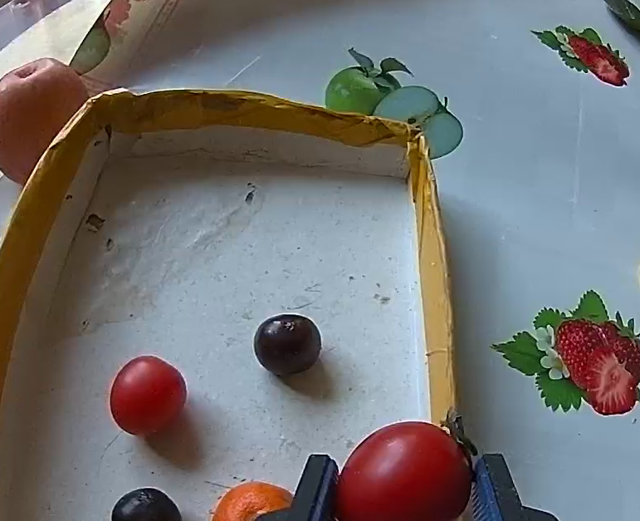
In this photo, of the large apple @ <27, 116> and point <246, 462>, the more distant one is the large apple @ <27, 116>.
The vector from the large apple @ <27, 116> to point <246, 462> has a length of 216 mm.
Measured from the camera, the smaller red tomato @ <148, 395> is 184 mm away.
